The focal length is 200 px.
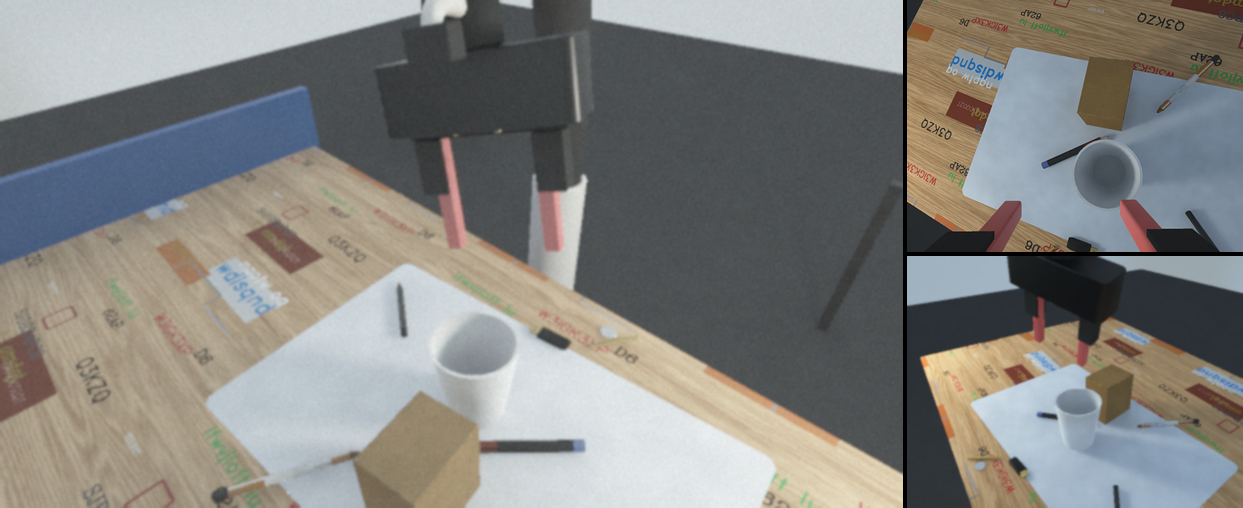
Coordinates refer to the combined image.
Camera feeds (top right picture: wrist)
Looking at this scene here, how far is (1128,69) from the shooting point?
0.274 metres

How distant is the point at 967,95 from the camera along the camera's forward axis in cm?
43.3

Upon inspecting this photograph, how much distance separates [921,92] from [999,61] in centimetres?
20.1

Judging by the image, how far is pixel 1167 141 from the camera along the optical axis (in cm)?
33.7

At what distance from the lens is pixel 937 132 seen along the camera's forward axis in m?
0.432

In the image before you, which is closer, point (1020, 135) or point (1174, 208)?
point (1174, 208)

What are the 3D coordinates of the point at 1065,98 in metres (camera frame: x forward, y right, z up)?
(0.386, -0.018, 0.053)

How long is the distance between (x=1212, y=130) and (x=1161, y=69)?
13.2 cm

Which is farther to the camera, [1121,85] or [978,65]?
[978,65]

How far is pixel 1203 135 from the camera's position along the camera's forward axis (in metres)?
0.328

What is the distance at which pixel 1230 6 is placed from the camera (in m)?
0.355

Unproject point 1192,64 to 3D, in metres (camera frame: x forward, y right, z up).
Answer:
(0.351, 0.204, 0.106)

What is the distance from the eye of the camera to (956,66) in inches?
17.79

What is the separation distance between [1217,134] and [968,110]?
0.463 m

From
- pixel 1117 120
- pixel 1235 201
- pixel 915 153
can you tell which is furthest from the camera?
pixel 915 153

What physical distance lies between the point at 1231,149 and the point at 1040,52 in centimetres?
37.9

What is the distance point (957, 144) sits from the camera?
417 millimetres
